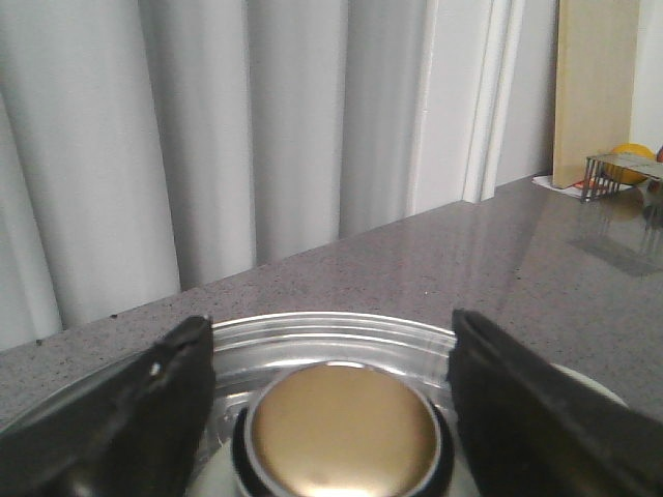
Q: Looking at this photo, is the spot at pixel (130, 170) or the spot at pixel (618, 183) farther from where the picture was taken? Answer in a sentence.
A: The spot at pixel (618, 183), it's more distant.
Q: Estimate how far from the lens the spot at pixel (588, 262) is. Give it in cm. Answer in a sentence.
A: The depth is 61.6 cm.
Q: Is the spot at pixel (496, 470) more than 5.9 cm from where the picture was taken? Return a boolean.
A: true
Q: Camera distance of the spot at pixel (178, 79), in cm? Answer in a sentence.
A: That's 47.1 cm.
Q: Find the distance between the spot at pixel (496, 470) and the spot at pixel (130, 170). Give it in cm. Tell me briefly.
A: Roughly 42.0 cm.
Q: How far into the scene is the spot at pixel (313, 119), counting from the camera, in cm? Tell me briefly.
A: 56.0 cm.
